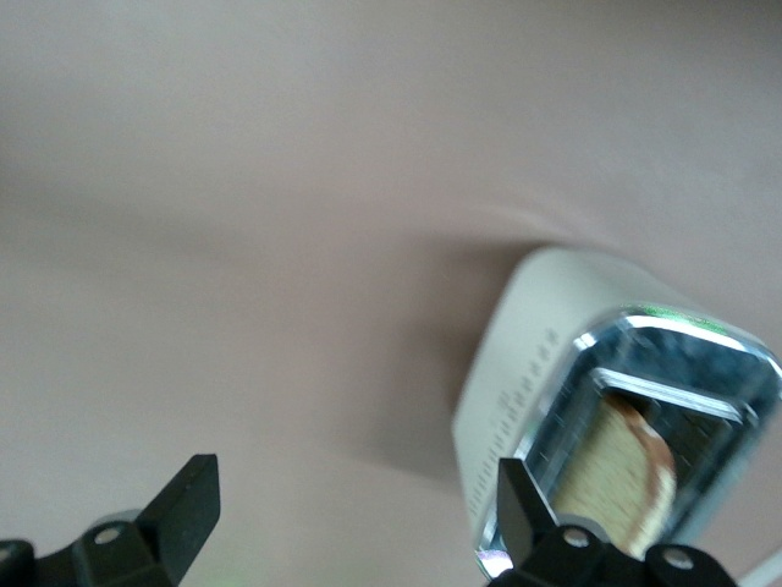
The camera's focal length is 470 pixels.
From the fingertips, how far forward (along the gripper axis) is the bread?
4.9 inches
how far is the bread off the gripper centerline, left or right?
right 6.1 inches
